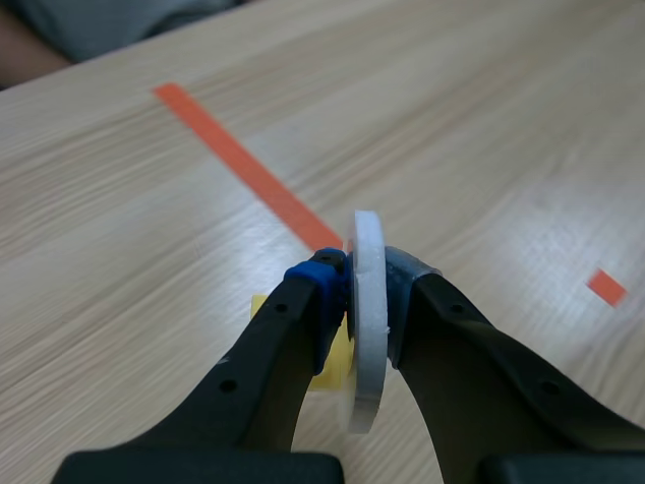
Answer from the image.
Query: In this picture, how far from the camera is the spot at (103, 282) in mm?
Result: 235 millimetres
Query: What's the camera's distance to the white disc at (367, 343) in mm?
Result: 118 millimetres
Query: How far off is the spot at (452, 16) from whoever took this picture in mm?
Result: 429 millimetres
